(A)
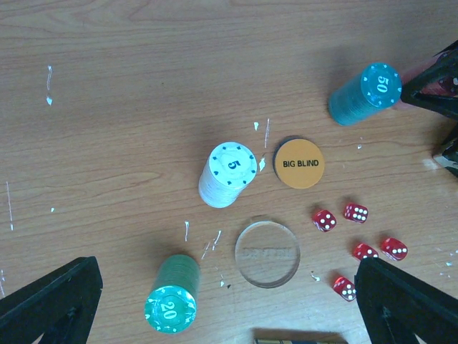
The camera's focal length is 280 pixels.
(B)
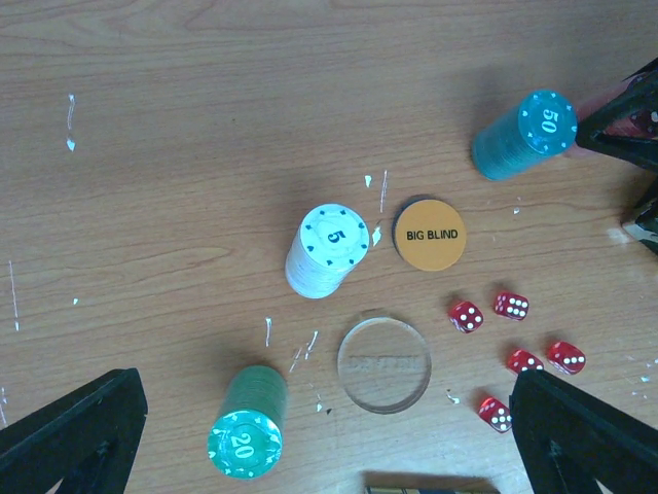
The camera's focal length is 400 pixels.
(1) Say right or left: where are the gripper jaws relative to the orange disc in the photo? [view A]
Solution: left
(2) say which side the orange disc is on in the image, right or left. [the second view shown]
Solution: right
